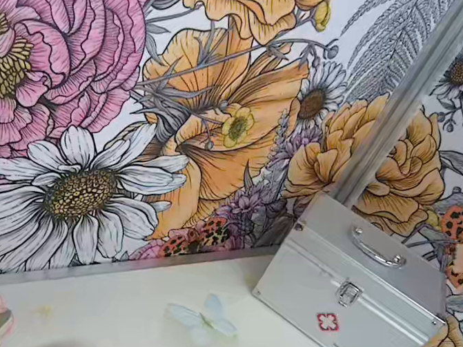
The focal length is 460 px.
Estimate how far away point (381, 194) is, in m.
0.909
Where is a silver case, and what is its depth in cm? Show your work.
Pixel: (340, 271)
Edge pixels: (318, 343), (394, 241)
Apparent size = √((394 − 318)² + (343 − 241)²) = 127 px
Actual size ≈ 20.7 cm
Depth = focal length × actual size / apparent size = 460 × 20.7 / 127 = 75.0 cm
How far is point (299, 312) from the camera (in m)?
0.793
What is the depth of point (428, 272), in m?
0.776
